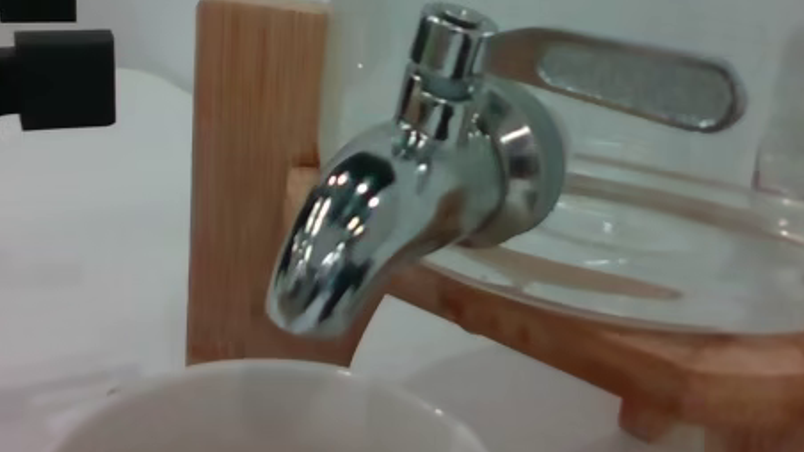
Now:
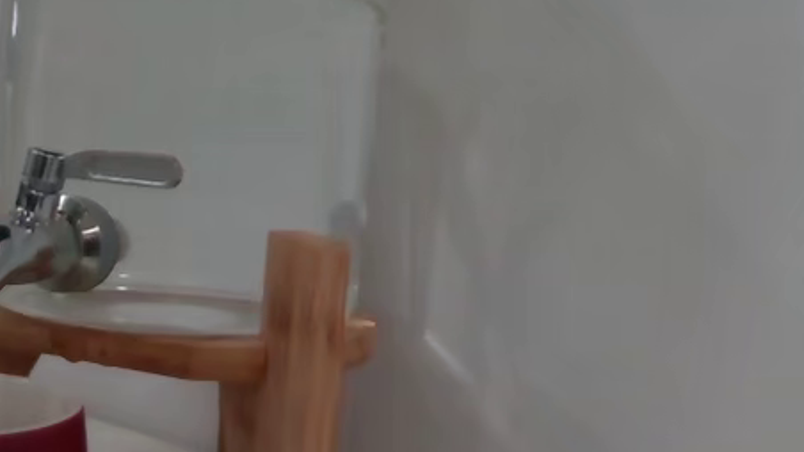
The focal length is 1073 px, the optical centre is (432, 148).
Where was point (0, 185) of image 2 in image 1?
[362, 37]
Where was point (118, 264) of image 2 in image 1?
[560, 192]
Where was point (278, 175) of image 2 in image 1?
out of view
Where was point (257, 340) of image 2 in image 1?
[798, 353]
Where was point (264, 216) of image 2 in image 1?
out of view
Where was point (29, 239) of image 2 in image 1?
[425, 184]
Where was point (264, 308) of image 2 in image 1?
out of view
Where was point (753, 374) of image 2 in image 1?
out of view
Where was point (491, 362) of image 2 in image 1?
out of view
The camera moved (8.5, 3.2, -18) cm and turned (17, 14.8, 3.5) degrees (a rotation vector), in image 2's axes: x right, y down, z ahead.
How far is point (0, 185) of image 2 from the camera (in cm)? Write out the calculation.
In image 1: (362, 37)
Lens distortion: small
Without the rotation = (362, 37) rotated by (-17, -14.8, -3.5) degrees = (70, 377)
Parallax in y = 377 - 185 = 192 px
Pixels from centre = 377 - 148 = 229 px
Depth = (focal length * move down - pixels from centre * move ahead) / parallax = (1073 * 3.2 - 229 * (-18)) / 192 = (3433.6 - (-4122)) / 192 = 7555.6 / 192 = 39.4 cm
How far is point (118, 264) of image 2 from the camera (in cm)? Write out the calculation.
In image 1: (560, 192)
Lens distortion: small
Without the rotation = (560, 192) rotated by (-17, -14.8, -3.5) degrees = (292, 527)
Parallax in y = 527 - 264 = 263 px
Pixels from centre = 527 - 148 = 379 px
Depth = (focal length * move down - pixels from centre * move ahead) / parallax = (1073 * 3.2 - 379 * (-18)) / 263 = (3433.6 - (-6822)) / 263 = 10255.6 / 263 = 39.0 cm
